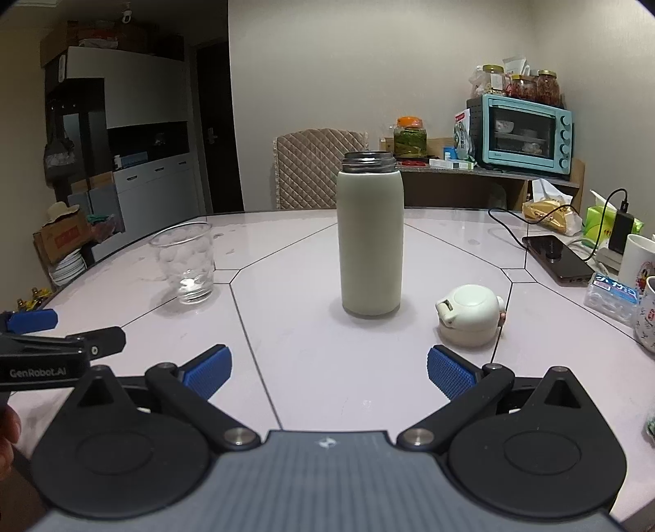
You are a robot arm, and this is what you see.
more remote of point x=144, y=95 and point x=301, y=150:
Point x=144, y=95
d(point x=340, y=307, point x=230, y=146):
298 cm
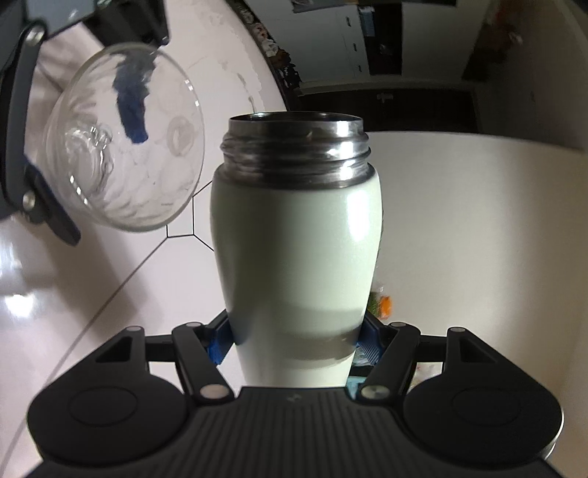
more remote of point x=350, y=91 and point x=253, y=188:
Point x=350, y=91
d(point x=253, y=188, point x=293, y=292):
3 cm
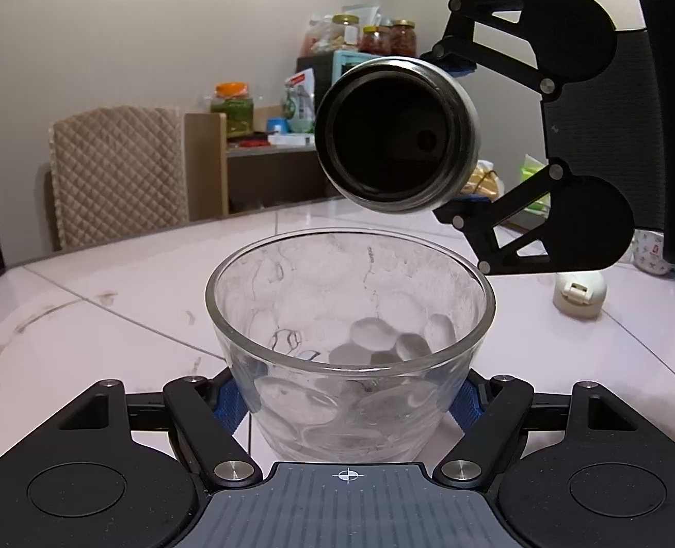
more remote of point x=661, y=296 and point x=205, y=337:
Point x=661, y=296
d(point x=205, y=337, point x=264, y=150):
81 cm
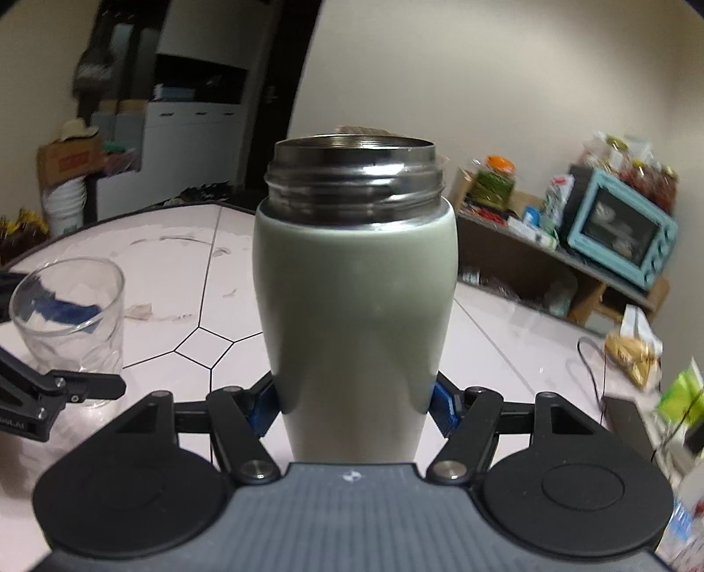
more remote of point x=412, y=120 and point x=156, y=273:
Point x=412, y=120
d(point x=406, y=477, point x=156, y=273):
41 cm
